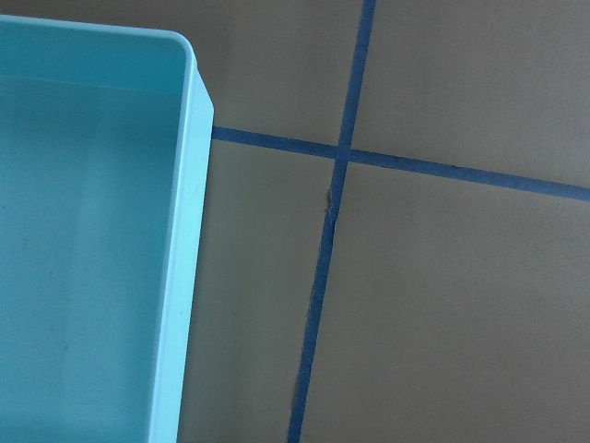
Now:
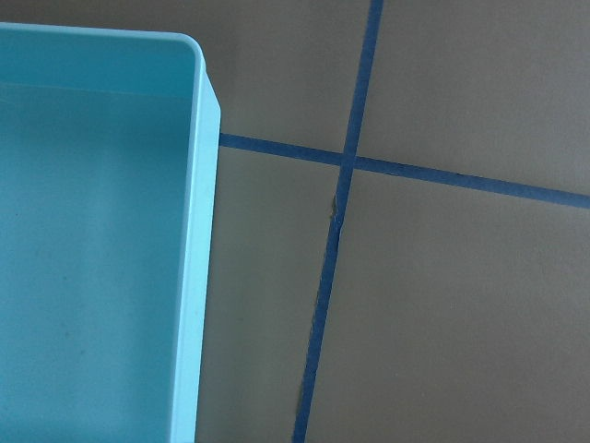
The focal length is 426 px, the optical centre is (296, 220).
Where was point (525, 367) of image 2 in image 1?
[521, 361]
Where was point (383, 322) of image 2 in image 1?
[379, 316]
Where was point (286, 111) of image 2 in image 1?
[279, 103]
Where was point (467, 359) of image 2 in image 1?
[464, 353]
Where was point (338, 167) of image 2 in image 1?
[333, 160]
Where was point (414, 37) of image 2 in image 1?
[408, 28]
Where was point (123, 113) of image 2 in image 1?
[114, 105]
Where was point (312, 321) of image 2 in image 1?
[307, 316]
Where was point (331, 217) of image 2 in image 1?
[326, 210]
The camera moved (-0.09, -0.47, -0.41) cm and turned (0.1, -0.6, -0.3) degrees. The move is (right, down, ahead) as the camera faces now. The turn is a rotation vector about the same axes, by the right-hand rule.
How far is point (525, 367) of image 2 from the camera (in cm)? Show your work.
Match in image 1: (521, 361)
Lens distortion: small
With the camera's turn undone = (521, 361) rotated by (-0.1, 0.6, 0.3) degrees = (526, 364)
Disparity in y = 364 - 367 = -3 px, too small to triangulate
Depth by eye ≈ 34.0 cm
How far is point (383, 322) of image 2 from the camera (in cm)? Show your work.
Match in image 1: (379, 316)
Lens distortion: small
With the camera's turn undone = (379, 316) rotated by (-0.1, 0.6, 0.3) degrees = (383, 317)
Disparity in y = 317 - 322 = -5 px, too small to triangulate
Depth by eye ≈ 34.2 cm
